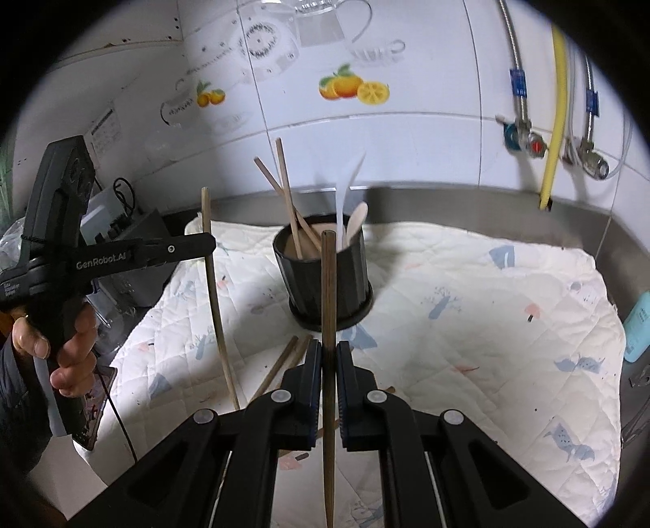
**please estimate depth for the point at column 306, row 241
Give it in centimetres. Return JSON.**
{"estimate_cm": 30.8}

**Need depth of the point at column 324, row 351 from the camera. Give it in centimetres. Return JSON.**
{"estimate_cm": 11.7}

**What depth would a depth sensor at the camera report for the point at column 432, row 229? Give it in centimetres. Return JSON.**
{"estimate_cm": 35.4}

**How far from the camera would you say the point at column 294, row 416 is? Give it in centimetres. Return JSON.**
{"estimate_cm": 7.2}

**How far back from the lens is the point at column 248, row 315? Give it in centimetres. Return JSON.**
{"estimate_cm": 34.9}

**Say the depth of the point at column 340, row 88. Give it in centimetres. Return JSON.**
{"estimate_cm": 27.8}

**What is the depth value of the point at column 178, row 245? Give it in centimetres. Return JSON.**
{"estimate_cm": 15.8}

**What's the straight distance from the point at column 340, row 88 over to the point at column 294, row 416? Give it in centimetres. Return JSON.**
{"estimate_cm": 37.9}

